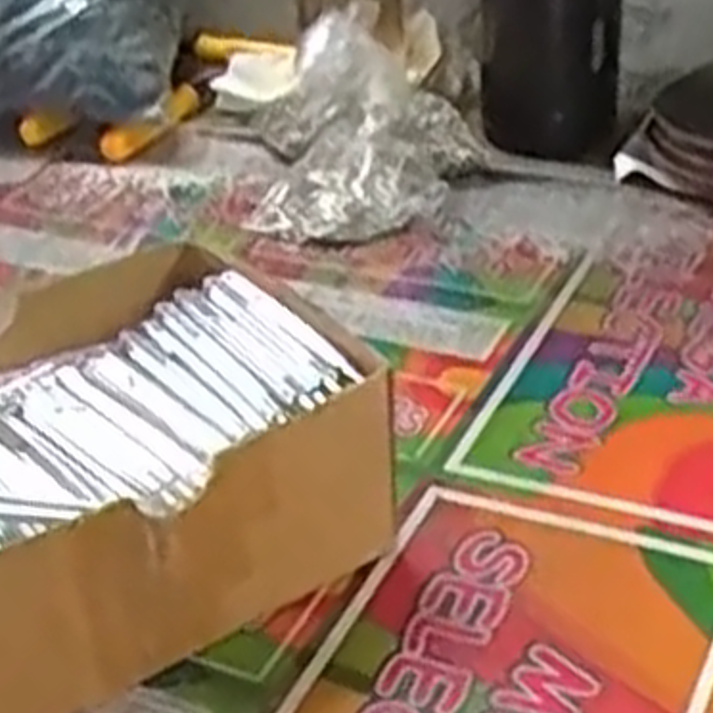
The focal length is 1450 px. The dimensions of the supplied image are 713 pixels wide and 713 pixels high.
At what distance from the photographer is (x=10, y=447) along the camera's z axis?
446 millimetres

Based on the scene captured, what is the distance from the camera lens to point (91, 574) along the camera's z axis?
0.376 metres

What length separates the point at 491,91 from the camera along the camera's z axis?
0.713 metres

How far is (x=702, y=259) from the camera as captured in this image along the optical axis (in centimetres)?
61.2

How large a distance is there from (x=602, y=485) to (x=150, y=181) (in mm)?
304

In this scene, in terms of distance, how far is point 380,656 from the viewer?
0.425 metres

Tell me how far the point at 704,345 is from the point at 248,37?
36.9 centimetres

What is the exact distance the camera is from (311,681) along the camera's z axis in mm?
419

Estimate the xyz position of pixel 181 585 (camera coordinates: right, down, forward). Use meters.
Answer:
(-0.050, 0.065, 0.409)

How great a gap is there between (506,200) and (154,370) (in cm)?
25.1

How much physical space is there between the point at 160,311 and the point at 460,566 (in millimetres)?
126

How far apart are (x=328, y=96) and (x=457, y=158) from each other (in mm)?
65

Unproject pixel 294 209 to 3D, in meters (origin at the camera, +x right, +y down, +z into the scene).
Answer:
(-0.028, -0.065, 0.643)

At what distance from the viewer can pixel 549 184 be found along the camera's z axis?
26.66 inches

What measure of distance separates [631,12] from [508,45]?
0.236 feet

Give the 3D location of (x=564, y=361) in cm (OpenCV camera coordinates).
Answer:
(7.8, 0.2, 55.1)

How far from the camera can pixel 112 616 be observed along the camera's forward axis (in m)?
0.393

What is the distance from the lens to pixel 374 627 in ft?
1.431
